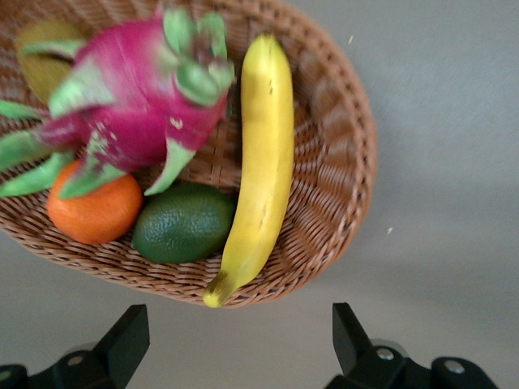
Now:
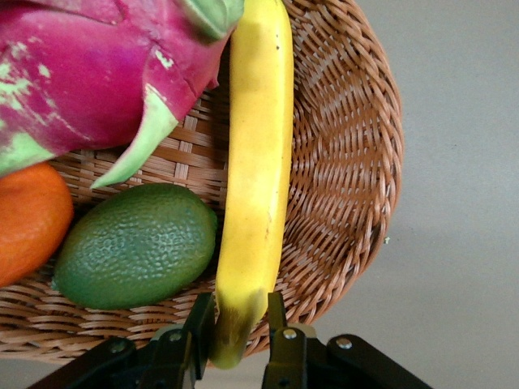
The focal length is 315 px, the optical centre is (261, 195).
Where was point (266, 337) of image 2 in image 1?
[261, 294]
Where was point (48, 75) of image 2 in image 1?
[115, 137]
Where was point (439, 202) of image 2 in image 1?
[447, 199]
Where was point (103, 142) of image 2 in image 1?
[152, 164]
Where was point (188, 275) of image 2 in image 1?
[208, 248]
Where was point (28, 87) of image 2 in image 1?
[107, 143]
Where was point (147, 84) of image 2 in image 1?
[168, 137]
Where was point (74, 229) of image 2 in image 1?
[141, 214]
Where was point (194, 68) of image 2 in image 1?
[198, 122]
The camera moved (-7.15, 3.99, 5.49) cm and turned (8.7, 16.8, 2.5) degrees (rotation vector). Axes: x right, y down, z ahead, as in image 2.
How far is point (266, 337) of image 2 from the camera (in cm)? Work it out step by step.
Match in image 1: (261, 294)
Lens distortion: small
Corrected for the turn = (261, 294) rotated by (-8.7, -16.8, -2.5) degrees = (169, 358)
Parallax in x = 169 - 266 = -97 px
Pixels from centre = 169 - 261 = -92 px
Depth = (focal length × move right - pixels from centre × move ahead) / parallax = (315 × (-7.15) - (-92) × 5.49) / (-97) = (-2252.25 - (-505.08)) / (-97) = -1747.17 / (-97) = 18.0 cm
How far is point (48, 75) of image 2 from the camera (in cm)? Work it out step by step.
Match in image 1: (115, 137)
Lens distortion: small
Corrected for the turn = (115, 137) rotated by (-8.7, -16.8, -2.5) degrees = (-17, 189)
Parallax in y = 189 - 75 = 114 px
Pixels from centre = 189 - 195 = -6 px
Depth = (focal length × move down - pixels from centre × move ahead) / parallax = (315 × 3.99 - (-6) × 5.49) / 114 = (1256.85 - (-32.94)) / 114 = 1289.79 / 114 = 11.3 cm
